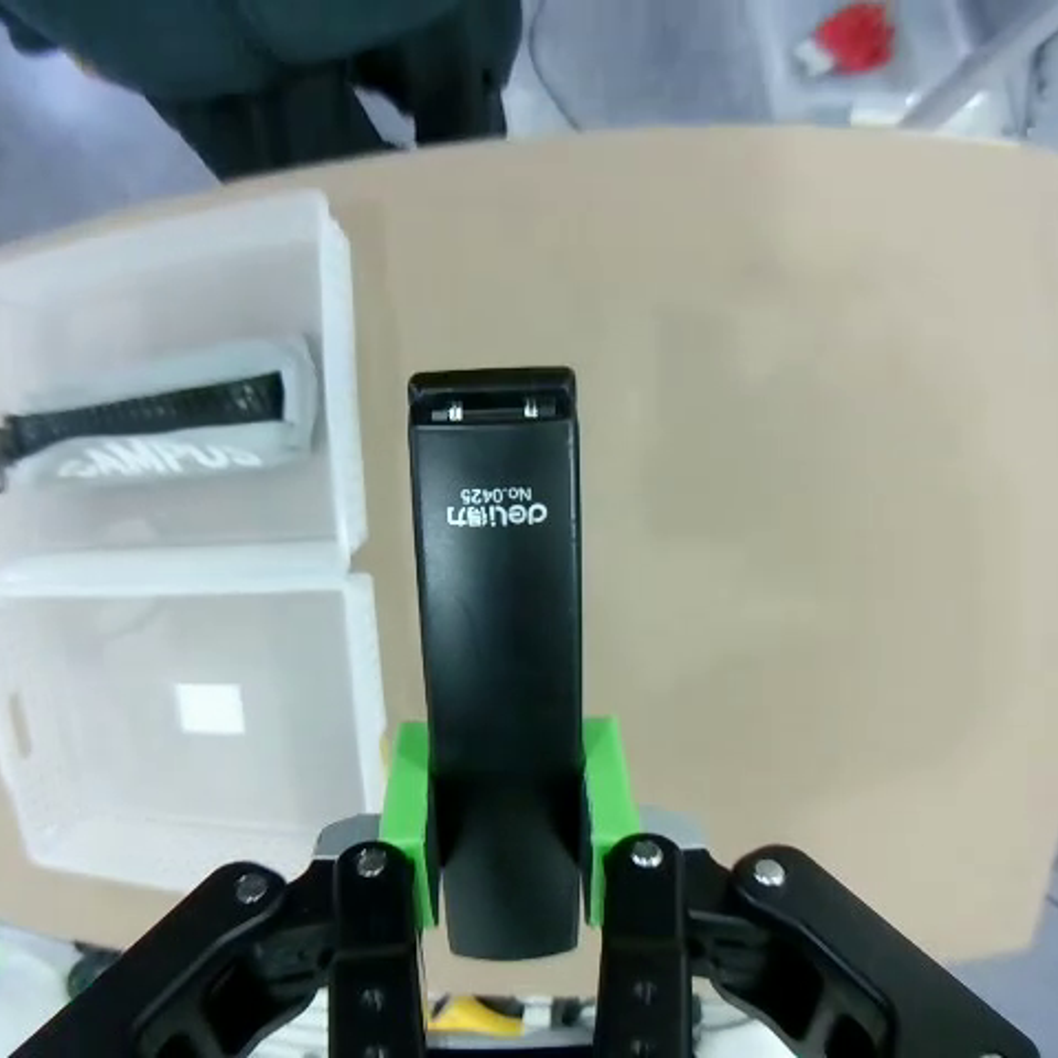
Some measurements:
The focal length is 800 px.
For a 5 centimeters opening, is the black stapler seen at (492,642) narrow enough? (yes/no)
Yes.
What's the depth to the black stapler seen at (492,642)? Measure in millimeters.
121 millimeters.
